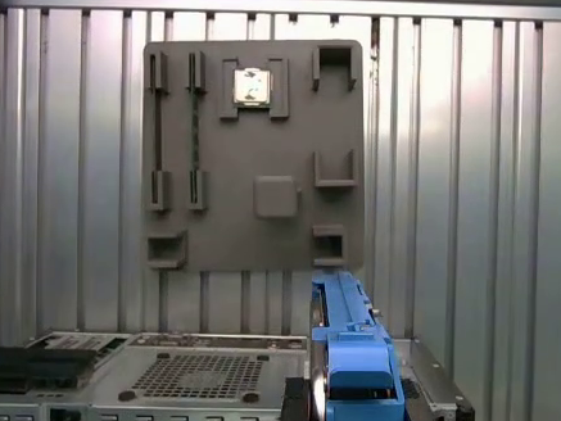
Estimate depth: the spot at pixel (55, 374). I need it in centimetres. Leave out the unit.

35.0

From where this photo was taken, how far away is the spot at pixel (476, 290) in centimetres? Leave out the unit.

48.2

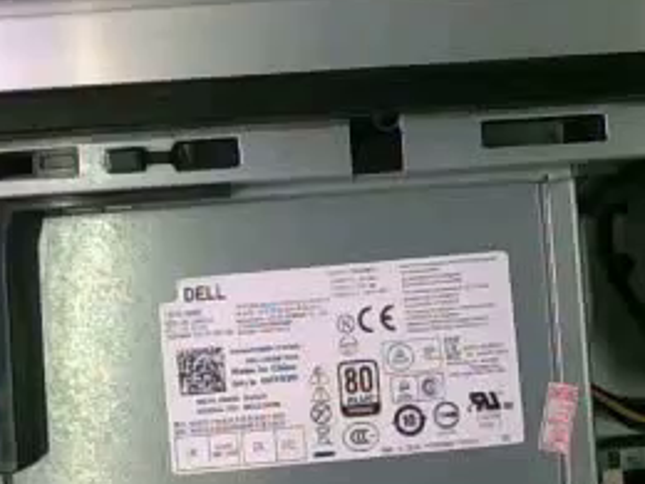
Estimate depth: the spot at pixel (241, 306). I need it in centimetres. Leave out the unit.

21.6

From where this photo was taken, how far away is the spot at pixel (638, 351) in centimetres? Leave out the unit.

36.2

